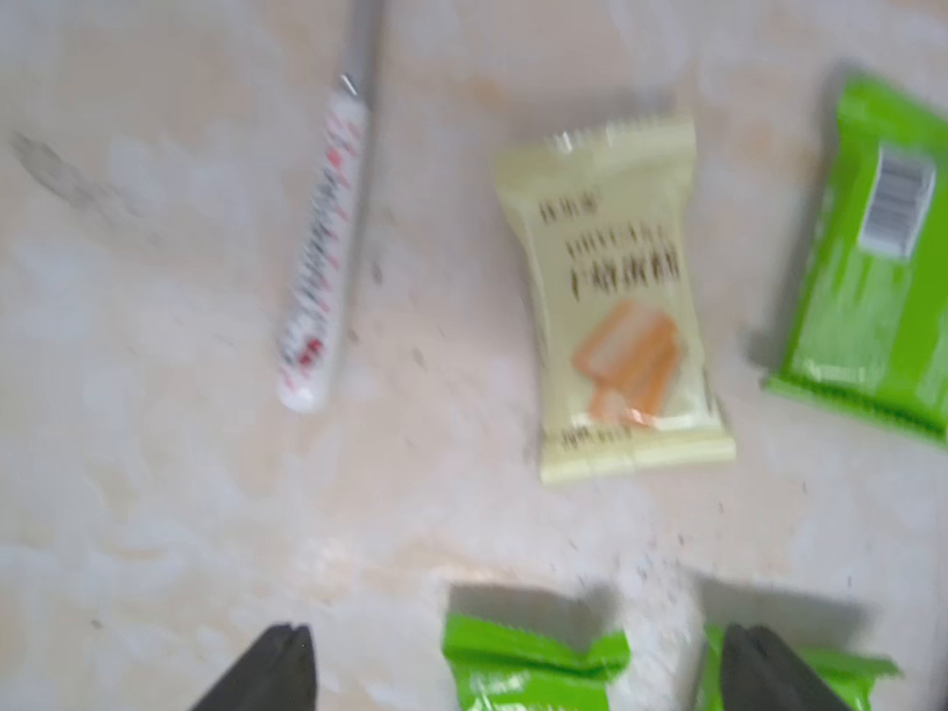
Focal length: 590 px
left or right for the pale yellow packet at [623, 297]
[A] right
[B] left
[A] right
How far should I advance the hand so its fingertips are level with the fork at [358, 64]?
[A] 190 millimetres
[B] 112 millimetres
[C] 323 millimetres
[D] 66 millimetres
[B] 112 millimetres
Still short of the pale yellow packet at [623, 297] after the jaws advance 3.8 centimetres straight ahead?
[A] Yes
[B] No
[A] Yes
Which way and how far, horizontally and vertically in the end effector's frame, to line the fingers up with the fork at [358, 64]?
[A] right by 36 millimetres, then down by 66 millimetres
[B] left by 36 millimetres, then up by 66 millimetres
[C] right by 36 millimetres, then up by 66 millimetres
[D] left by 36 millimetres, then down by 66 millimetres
[B] left by 36 millimetres, then up by 66 millimetres
